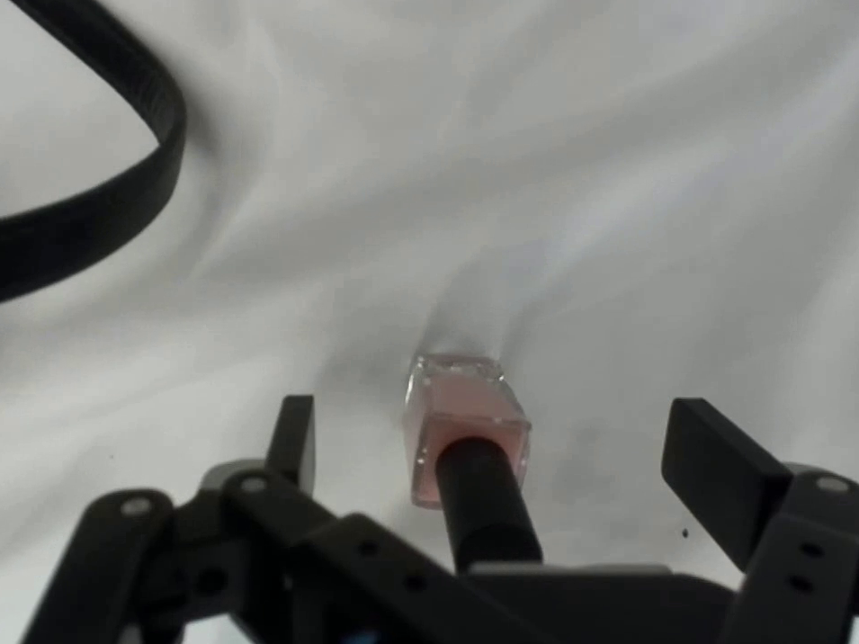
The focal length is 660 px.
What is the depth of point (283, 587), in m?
0.10
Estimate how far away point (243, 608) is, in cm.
11.5
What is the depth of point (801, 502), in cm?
11.0
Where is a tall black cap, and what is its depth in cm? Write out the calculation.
Position in the image: (486, 505)
Endpoints: (444, 516), (522, 496)
Size in pixels = √((522 - 444)² + (516 - 496)²) = 81 px
Real size ≈ 1.8 cm
Distance = focal length × real size / size in pixels = 660 × 1.8 / 81 = 14.7 cm
